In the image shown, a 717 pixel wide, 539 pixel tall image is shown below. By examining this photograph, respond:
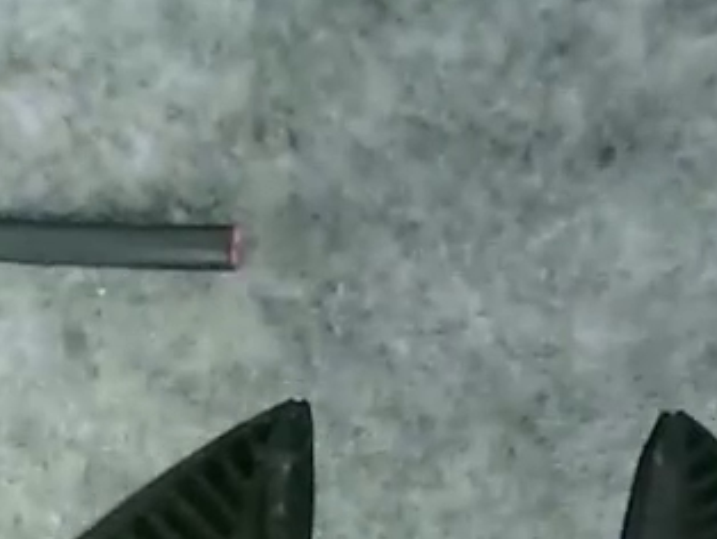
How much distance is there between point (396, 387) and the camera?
0.418 feet

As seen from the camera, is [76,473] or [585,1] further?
[76,473]

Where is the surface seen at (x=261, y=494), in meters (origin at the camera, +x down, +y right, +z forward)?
(0.024, -0.010, 0.110)

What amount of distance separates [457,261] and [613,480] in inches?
1.46

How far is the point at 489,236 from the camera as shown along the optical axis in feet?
0.39

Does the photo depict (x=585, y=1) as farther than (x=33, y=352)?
No

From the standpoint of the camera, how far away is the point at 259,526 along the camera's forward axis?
4.30 inches

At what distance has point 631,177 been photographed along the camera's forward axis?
11.4 cm

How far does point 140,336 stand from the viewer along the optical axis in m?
0.13

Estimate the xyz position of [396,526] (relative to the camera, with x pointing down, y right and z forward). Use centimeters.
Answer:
(3.4, 0.5, 13.6)

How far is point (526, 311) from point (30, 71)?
62mm

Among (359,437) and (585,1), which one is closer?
(585,1)

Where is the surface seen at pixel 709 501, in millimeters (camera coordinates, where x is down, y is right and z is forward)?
(24, 37, 106)

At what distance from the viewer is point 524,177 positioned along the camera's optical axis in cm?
11.5

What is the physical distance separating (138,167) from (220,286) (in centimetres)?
1.7

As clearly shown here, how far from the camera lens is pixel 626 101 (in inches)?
4.36

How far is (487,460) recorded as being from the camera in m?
0.13

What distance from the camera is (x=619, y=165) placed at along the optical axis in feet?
0.37

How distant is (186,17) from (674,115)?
0.05 metres
